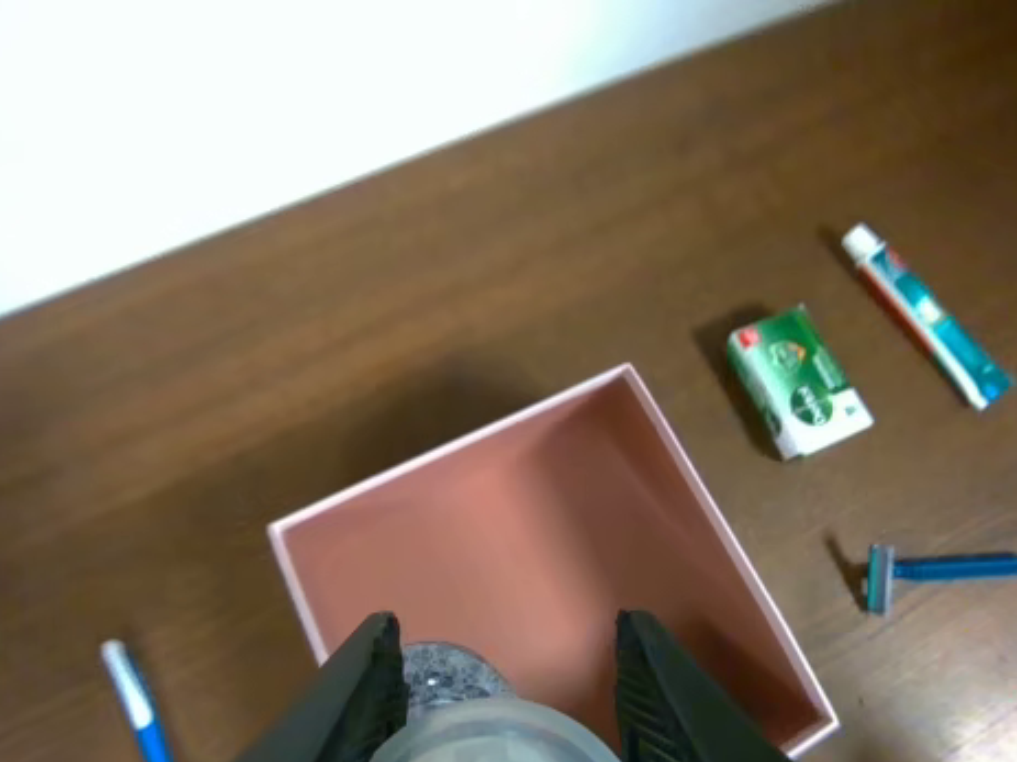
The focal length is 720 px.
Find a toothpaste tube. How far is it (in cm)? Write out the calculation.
Position in the image: (982, 383)
Endpoints: (846, 235), (995, 396)
Apparent size = √((995 - 846)² + (396 - 235)²) = 219 px
Physical size ≈ 14.5 cm
Depth = focal length × physical size / apparent size = 720 × 14.5 / 219 = 47.7 cm
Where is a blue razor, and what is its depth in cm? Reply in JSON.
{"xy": [967, 567], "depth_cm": 42.6}
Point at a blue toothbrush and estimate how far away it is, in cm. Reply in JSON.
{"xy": [124, 670], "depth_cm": 37.0}
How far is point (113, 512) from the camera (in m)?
0.405
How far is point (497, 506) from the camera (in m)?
0.428
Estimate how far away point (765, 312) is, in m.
0.488
